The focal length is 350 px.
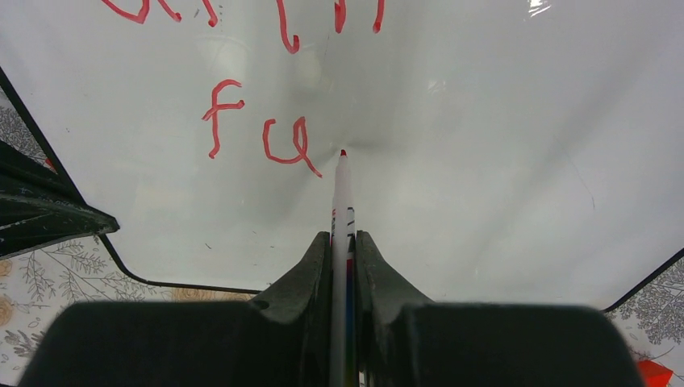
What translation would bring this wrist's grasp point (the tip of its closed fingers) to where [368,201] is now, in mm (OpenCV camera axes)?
(15, -16, 69)

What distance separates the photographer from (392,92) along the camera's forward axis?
0.17 meters

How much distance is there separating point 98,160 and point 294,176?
11.6cm

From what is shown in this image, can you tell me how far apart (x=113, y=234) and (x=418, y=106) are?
9.14 inches

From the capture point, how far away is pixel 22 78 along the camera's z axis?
0.560 ft

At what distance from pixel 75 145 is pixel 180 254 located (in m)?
0.10

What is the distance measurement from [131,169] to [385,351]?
21.2 centimetres

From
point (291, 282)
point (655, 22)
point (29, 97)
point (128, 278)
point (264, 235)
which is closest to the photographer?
point (291, 282)

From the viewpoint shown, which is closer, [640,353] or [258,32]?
[258,32]

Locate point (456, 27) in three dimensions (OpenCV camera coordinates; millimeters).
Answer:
(46, -71, 144)

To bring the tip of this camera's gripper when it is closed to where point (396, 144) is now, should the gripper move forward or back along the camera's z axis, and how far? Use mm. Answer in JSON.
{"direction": "forward", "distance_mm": 38}

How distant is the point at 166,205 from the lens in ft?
0.75

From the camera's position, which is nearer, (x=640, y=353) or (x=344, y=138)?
(x=344, y=138)

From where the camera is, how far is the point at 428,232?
0.776ft

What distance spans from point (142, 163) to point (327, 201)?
0.11 metres

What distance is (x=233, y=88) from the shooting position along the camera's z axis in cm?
16.9

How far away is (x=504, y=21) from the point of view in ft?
0.46

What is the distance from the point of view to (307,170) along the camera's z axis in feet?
0.67

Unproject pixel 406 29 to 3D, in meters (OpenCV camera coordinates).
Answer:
(0.026, -0.071, 0.146)

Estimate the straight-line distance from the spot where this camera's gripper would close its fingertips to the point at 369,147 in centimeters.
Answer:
6.2

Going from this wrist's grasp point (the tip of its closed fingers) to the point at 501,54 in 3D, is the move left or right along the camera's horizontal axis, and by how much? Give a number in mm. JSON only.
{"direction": "right", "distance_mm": 69}

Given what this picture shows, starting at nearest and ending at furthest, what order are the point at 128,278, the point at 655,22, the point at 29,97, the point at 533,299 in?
the point at 655,22 < the point at 29,97 < the point at 533,299 < the point at 128,278

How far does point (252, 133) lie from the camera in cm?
18.7

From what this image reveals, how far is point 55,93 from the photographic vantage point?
175 mm

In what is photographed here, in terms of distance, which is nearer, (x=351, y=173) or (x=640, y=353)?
(x=351, y=173)

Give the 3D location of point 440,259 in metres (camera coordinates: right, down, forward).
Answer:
(0.071, 0.045, 0.258)

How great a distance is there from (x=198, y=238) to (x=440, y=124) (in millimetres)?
184
